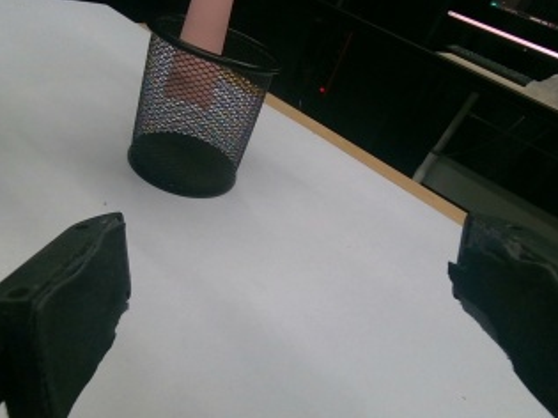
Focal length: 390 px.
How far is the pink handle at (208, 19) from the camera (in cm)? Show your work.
True size ≈ 2.7 cm
Endpoints: (187, 14), (227, 24)
Size in the image = sqrt((227 - 187)^2 + (24 - 14)^2) = 41 px
Depth = focal length * true size / size in the image = 390 * 2.7 / 41 = 25.7 cm
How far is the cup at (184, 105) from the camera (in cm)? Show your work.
True size ≈ 7.7 cm
Endpoints: (140, 93), (254, 126)
Size in the image = sqrt((254 - 140)^2 + (126 - 93)^2) = 119 px
Depth = focal length * true size / size in the image = 390 * 7.7 / 119 = 25.2 cm
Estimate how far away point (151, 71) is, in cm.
23.6
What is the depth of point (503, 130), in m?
1.565
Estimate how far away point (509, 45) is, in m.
1.373
